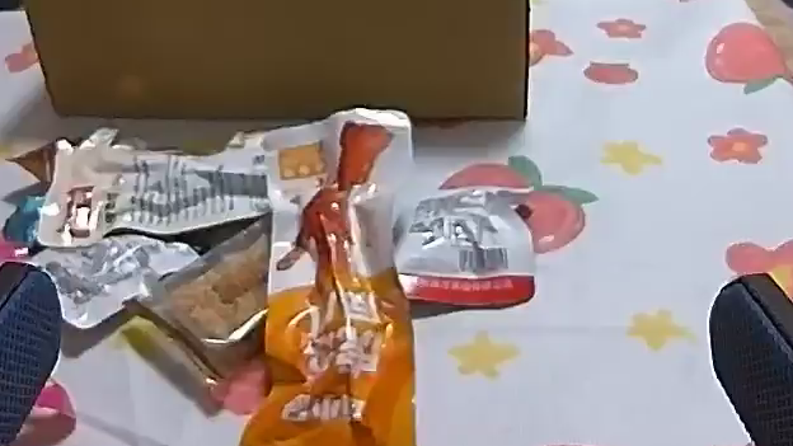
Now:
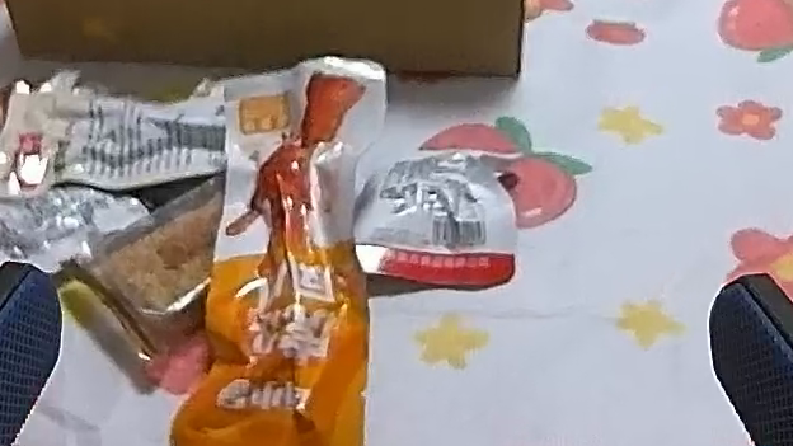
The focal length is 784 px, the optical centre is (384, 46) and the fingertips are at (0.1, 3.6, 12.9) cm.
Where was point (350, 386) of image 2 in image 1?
[399, 396]
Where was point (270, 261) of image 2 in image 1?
[319, 291]
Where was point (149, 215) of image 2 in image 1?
[200, 257]
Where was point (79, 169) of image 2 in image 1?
[129, 218]
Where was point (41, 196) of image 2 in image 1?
[96, 244]
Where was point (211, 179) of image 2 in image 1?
[256, 222]
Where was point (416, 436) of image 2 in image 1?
[459, 437]
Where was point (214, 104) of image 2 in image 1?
[251, 154]
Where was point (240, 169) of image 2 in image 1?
[284, 212]
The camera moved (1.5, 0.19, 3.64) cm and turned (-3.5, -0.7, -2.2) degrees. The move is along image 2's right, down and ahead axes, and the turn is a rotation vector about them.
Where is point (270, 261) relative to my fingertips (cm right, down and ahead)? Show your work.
Same point in image 1: (319, 291)
Lens distortion: small
Without the rotation = (319, 291) rotated by (3.5, 0.7, 2.2) degrees = (321, 237)
Disparity in x = 321 − 270 = 51 px
Pixels from centre = 321 − 384 = -63 px
Depth = (focal length × move right − pixels from centre × move ahead) ÷ disparity = (784 × 1.5 − (-63) × 3.64) ÷ 51 = (1176 − (-229.32)) ÷ 51 = 1405.32 ÷ 51 = 27.6 cm
Right of the camera ≈ -4.2 cm
Down from the camera ≈ 7.9 cm
From the fingertips = (right, down, depth) − fingertips = (-4.2, 7.9, 27.6) − (0.1, 3.6, 12.9) = (-4.3, 4.3, 14.7) cm
Would closing now pinch that exact spot? no
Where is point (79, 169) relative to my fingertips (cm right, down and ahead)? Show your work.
Same point in image 1: (129, 218)
Lens distortion: too large to triangulate
Depth by eye ≈ 32.9 cm
Right of the camera ≈ -13.7 cm
Down from the camera ≈ 5.5 cm
From the fingertips = (right, down, depth) − fingertips = (-13.7, 5.5, 32.9) − (0.1, 3.6, 12.9) = (-13.8, 1.9, 20.0) cm
Would closing now pinch that exact spot? no
